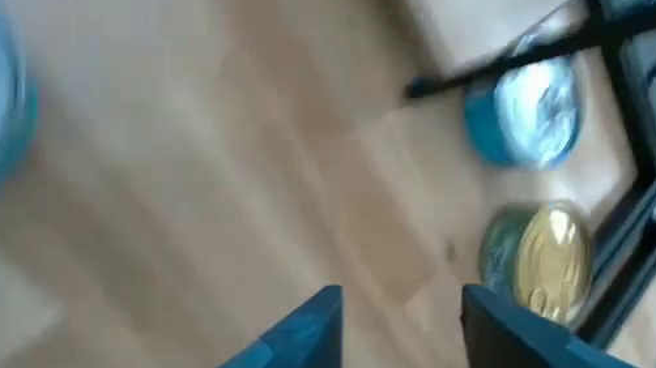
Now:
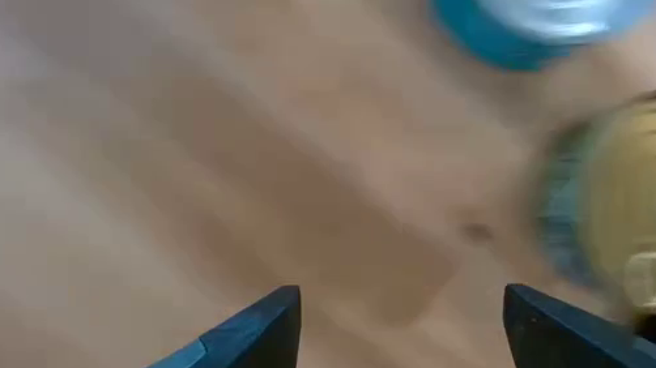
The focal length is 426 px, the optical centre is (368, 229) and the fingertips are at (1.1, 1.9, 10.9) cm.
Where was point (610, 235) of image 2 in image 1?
[526, 281]
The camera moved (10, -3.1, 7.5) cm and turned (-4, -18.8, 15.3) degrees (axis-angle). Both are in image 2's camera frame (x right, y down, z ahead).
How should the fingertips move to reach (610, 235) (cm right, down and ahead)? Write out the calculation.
Match in image 1: (526, 281)
Lens distortion: small
With the camera's turn undone = (526, 281) rotated by (4, 18.8, -15.3) degrees = (719, 185)
Disparity in x = 719 - 610 = 109 px
Pixels from centre = 719 - 368 = 351 px
Depth = (focal length × move right - pixels from centre × move ahead) / disparity = (426 × 10 - 351 × 7.5) / 109 = (4260 - 2632.5) / 109 = 1627.5 / 109 = 14.9 cm
Right of the camera = (x - centre x) × depth / focal length = (610 - 368) × 14.9 / 426 = 8.5 cm
Down from the camera = (y - centre y) × depth / focal length = (235 - 229) × 14.9 / 426 = 0.2 cm
Offset = (right, down, depth) - fingertips = (8.5, 0.2, 14.9) - (1.1, 1.9, 10.9) = (7.4, -1.7, 4.0) cm
Between the fingers? no
